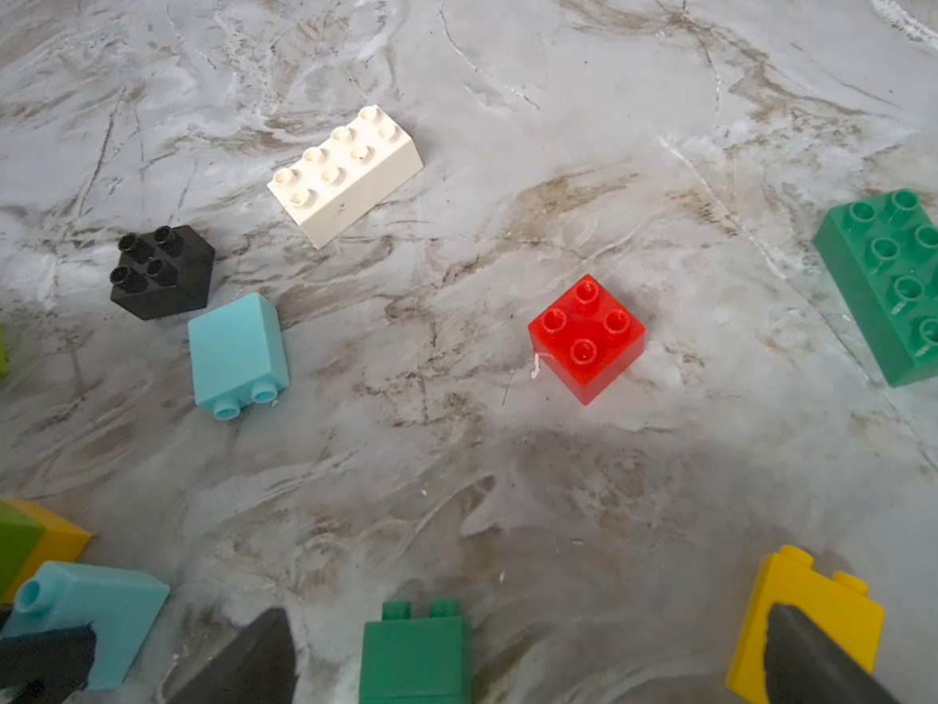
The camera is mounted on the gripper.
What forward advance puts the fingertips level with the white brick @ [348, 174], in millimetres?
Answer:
Estimated 187 mm.
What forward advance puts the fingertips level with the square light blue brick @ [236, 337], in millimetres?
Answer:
Estimated 133 mm.
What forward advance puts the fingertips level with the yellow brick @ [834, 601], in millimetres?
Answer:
Estimated 45 mm.
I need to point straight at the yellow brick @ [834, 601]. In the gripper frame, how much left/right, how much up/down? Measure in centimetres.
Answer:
Go 8.7 cm right and 4.7 cm down.
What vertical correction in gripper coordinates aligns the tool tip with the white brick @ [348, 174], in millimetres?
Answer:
Shift 37 mm up.
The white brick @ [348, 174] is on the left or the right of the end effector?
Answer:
Left, as far as I can tell.
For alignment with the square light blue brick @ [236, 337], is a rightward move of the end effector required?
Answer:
no
